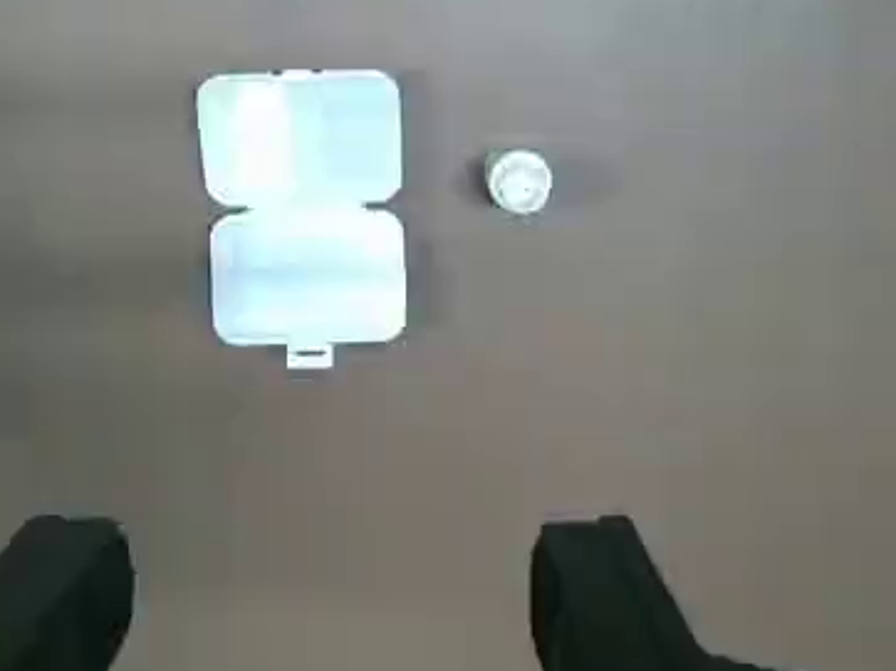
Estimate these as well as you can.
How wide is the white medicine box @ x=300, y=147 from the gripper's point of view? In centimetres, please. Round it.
around 10 cm

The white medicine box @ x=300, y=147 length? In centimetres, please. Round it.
around 16 cm

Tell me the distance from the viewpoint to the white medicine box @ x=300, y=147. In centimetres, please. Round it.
around 53 cm

